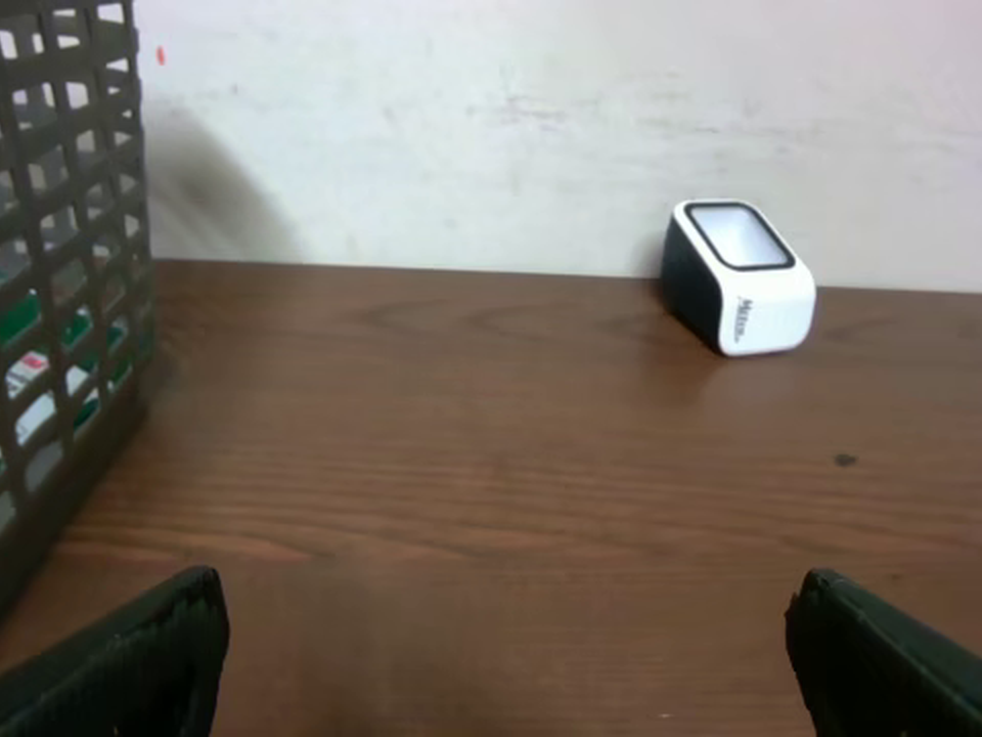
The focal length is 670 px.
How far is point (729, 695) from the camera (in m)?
0.266
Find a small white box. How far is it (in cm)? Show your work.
Pixel: (737, 279)
Opposite edges: (661, 278), (813, 278)
Size in pixels = 813 - 661 = 152 px
Real size ≈ 11.9 cm
Distance from the camera = focal length · real size / size in pixels = 670 · 11.9 / 152 = 52.5 cm
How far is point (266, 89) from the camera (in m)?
0.517
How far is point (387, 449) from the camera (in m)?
0.382
